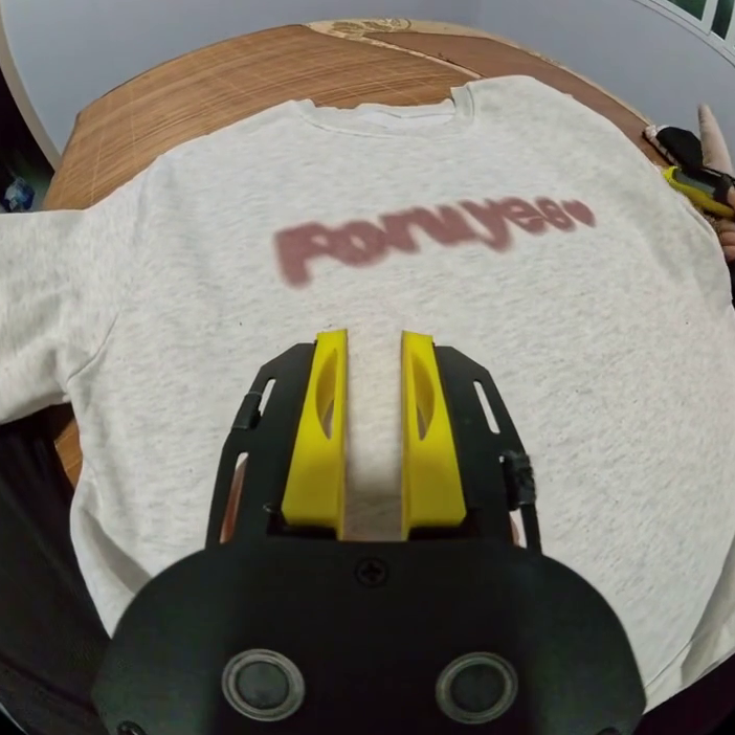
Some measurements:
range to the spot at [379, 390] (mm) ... 182
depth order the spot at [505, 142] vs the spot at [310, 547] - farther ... spot at [505, 142]
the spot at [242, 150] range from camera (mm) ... 264
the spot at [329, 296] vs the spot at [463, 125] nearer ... spot at [329, 296]
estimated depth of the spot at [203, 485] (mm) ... 155
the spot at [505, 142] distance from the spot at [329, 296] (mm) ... 326
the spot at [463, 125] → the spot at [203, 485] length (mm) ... 472
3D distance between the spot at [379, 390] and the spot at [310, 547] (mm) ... 132
